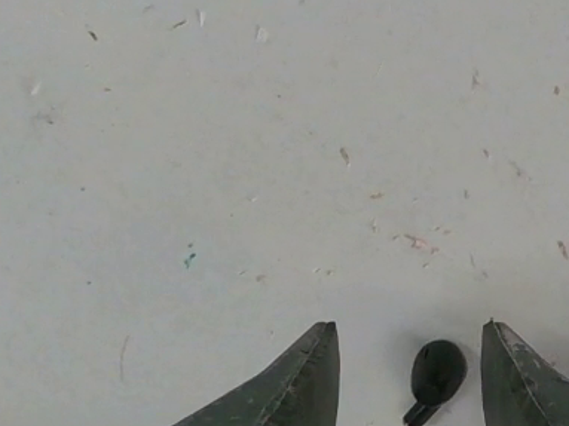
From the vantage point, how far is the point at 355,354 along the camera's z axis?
0.578 feet

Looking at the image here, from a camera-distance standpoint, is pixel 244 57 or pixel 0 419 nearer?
pixel 244 57

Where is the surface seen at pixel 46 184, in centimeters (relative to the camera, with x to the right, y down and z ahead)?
(-5.6, -0.6, 16.9)

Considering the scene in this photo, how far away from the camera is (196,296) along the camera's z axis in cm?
17.5

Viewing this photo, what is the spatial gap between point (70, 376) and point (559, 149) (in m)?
0.145

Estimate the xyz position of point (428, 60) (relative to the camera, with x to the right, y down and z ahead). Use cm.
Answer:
(3.3, -3.5, 14.6)

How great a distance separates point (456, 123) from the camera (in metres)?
0.150

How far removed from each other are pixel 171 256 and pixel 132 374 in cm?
3.9

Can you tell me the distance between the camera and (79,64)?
6.19 inches

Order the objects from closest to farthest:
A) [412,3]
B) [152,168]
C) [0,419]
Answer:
[412,3], [152,168], [0,419]

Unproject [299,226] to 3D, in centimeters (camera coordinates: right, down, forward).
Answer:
(0.4, 0.3, 16.5)

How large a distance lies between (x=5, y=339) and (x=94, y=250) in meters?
0.038

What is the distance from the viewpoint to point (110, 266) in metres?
0.175

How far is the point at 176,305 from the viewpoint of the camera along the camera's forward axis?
17.7 centimetres

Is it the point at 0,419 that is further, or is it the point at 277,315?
the point at 0,419

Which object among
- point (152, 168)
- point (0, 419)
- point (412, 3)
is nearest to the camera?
point (412, 3)

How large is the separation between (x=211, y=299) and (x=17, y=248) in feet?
0.161

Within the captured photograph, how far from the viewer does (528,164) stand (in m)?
0.152

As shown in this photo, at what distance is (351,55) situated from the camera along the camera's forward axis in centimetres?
14.8

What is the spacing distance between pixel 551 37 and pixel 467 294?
6.8 cm

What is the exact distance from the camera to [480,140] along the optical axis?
0.151 m

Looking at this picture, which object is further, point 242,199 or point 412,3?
point 242,199
